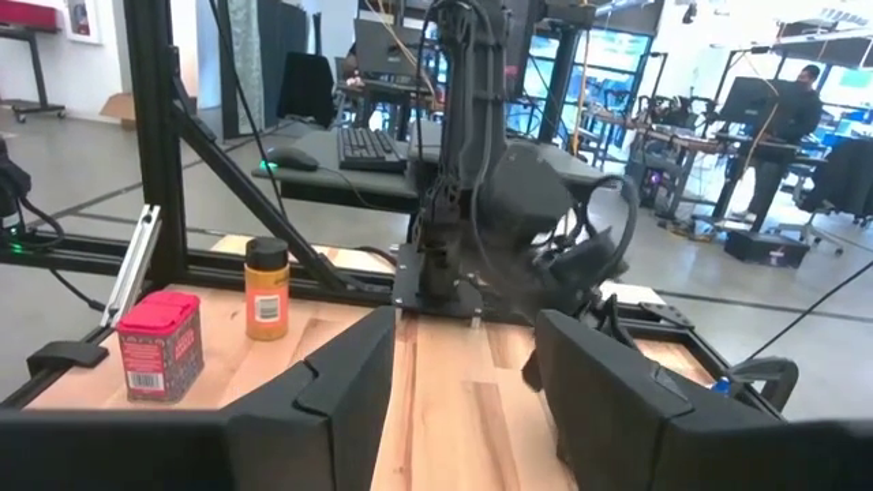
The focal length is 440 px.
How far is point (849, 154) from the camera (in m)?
3.530
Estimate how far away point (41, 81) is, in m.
4.594
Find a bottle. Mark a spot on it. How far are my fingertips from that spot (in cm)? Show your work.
Where the fingertips would meet: pixel (476, 323), depth ≈ 10.9 cm
Bottle: pixel (265, 247), depth ≈ 47.9 cm
Ahead = object depth - fingertip depth = 47.9 - 10.9 = 37.0 cm
Right of the fingertips ≈ -19.3 cm
Down from the fingertips ≈ -2.0 cm
Distance = √(ahead² + right² + down²) = √(37.0² + (-19.3)² + (-2.0)²) = 41.8 cm
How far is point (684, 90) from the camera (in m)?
4.400
